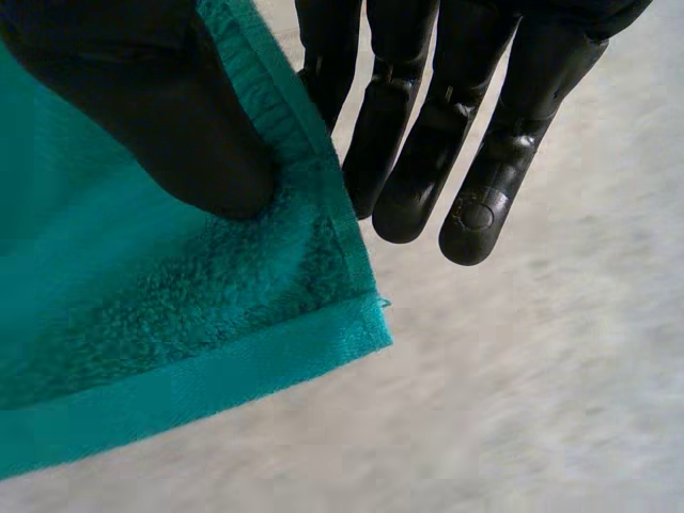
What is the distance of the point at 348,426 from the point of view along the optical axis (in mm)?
565

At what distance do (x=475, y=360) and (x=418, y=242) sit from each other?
19.5cm

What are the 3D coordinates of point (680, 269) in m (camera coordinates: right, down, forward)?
(0.609, 0.030, 0.743)

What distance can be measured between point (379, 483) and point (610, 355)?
0.432 meters

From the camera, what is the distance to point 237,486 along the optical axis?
1.713 feet

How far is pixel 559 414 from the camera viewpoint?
0.645m

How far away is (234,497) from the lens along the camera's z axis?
0.520 m

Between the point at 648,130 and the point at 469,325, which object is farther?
the point at 648,130

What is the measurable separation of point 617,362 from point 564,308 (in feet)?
0.429

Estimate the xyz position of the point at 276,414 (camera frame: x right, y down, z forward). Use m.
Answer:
(-0.080, 0.209, 0.545)

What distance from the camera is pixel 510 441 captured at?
619 millimetres

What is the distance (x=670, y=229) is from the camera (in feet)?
2.459

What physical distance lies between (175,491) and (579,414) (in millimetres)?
595

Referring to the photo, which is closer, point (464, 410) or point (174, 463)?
point (174, 463)

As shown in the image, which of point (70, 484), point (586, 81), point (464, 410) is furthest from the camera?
point (586, 81)

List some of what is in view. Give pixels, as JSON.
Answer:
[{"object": "towel", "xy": [129, 322]}]

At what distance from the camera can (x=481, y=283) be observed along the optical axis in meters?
0.642

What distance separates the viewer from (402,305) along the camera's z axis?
0.606m
